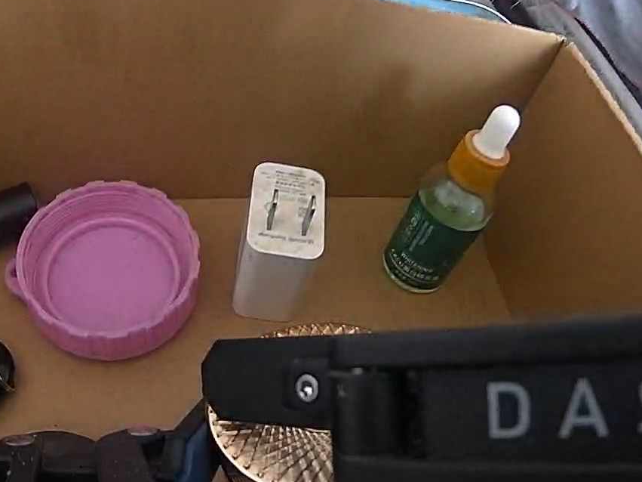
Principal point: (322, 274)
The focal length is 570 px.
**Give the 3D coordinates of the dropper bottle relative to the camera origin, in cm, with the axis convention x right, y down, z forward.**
[5.1, -2.8, 22.1]

